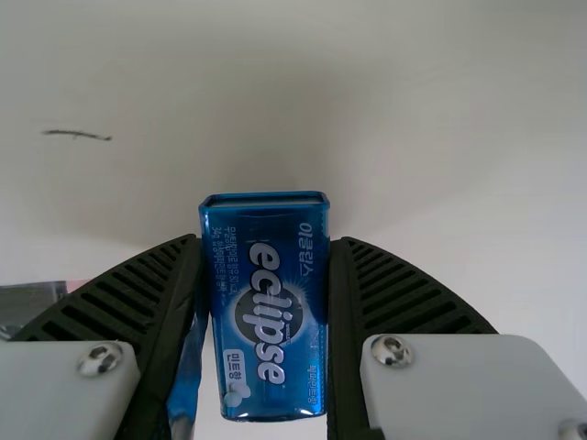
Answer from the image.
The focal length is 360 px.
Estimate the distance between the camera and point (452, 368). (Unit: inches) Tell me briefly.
It's about 2.5 in away.
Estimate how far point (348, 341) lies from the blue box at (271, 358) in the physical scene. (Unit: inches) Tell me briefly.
That's roughly 1.9 in.
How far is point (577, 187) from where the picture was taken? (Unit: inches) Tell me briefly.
The depth is 6.0 in.
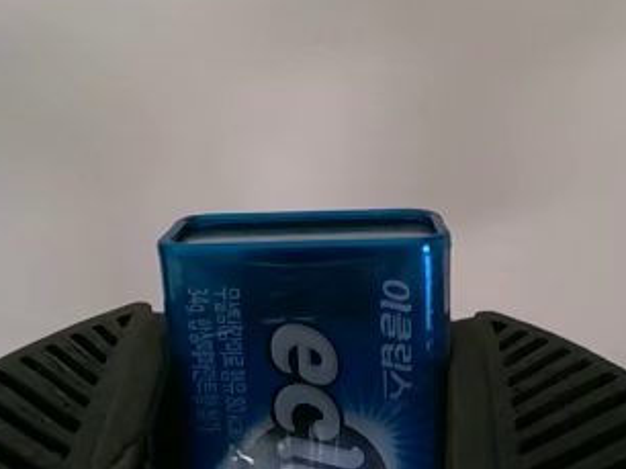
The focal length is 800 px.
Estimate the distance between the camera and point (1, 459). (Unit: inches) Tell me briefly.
It's about 3.6 in away.
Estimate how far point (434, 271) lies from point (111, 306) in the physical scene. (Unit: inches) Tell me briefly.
That's roughly 5.6 in.
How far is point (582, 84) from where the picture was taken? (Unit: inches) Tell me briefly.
The depth is 8.9 in.
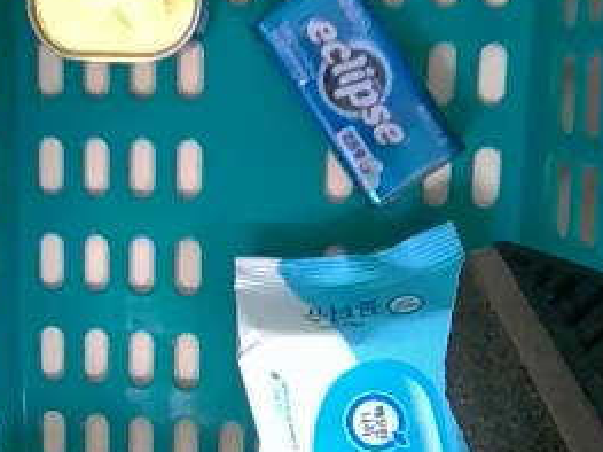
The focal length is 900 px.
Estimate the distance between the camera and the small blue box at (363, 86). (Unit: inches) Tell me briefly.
It's about 12.1 in away.
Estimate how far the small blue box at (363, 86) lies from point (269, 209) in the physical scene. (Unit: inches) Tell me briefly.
That's roughly 2.4 in.
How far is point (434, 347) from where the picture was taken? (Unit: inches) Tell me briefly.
The depth is 11.7 in.
